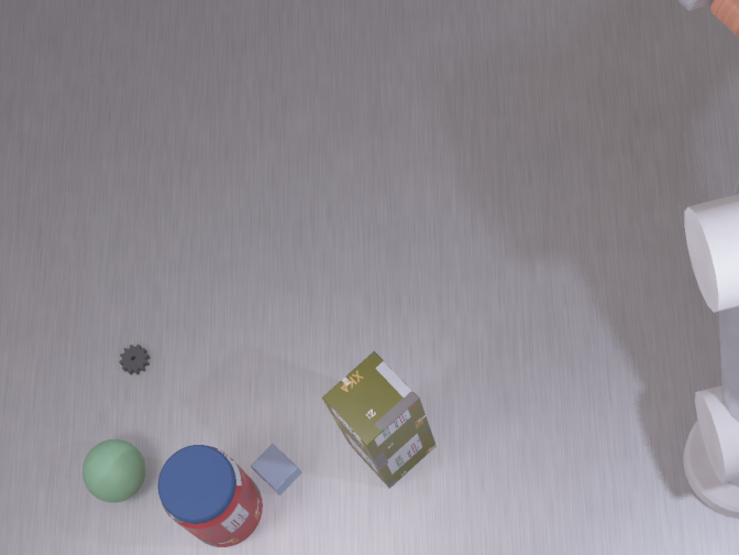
- How far from the camera would you say the jar located at column 210, row 496 is (cm)?
= 139
- From the camera's point of view, is the spot at column 238, row 533 more than 300cm away?
= No
- If I'm looking through this camera, how far away is the ball located at column 113, row 470 (cm)?
= 149
